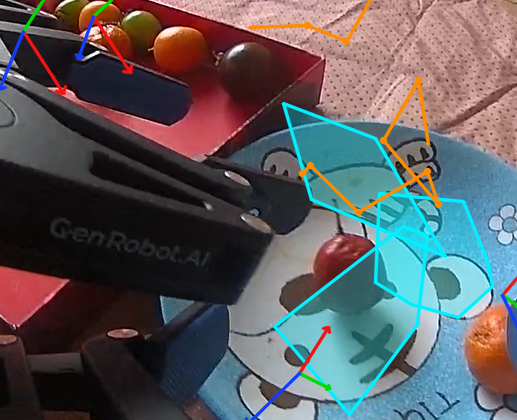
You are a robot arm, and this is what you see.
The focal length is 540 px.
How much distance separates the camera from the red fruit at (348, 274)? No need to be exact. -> 23 centimeters
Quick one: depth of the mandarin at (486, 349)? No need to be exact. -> 20 centimeters
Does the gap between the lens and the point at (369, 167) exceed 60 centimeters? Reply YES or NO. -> NO
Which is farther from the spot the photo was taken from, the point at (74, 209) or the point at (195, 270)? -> the point at (195, 270)
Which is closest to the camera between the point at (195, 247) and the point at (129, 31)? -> the point at (195, 247)
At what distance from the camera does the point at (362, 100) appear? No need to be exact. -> 36 centimeters
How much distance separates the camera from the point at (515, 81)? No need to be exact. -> 37 centimeters
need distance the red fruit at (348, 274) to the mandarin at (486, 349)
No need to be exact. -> 6 centimeters
